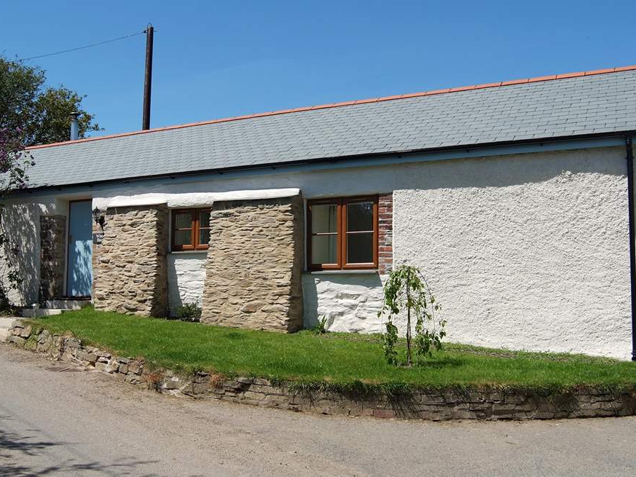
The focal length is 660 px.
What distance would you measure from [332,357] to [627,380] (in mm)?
3665

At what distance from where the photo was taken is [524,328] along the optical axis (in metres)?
10.3

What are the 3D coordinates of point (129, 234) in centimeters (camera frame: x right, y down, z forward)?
(-387, -9, 1349)

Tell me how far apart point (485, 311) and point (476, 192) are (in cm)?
188

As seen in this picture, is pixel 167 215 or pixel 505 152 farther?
pixel 167 215

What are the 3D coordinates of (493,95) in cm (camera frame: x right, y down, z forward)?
(329, -268, 1260)

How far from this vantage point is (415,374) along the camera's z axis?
26.7 ft

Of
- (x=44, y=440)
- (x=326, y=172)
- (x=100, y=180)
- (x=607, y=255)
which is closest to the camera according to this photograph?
(x=44, y=440)

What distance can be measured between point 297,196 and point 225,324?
2693 mm

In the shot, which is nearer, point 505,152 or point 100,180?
point 505,152

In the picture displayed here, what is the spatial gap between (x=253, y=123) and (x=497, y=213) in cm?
681

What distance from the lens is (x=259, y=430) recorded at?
7.10m

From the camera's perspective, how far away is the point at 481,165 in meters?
10.7

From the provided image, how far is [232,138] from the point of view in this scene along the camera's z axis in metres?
14.8

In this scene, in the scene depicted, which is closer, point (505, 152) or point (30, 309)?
point (505, 152)

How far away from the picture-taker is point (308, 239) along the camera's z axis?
1217cm

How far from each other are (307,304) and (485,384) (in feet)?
15.9

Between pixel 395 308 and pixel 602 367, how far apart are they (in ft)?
9.18

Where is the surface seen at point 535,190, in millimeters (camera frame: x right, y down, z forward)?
(3331, -737, 10310)

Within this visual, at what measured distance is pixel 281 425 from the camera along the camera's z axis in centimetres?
728

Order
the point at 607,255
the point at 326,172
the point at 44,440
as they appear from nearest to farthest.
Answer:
the point at 44,440 < the point at 607,255 < the point at 326,172

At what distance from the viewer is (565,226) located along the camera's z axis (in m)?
10.1

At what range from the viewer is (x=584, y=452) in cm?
650
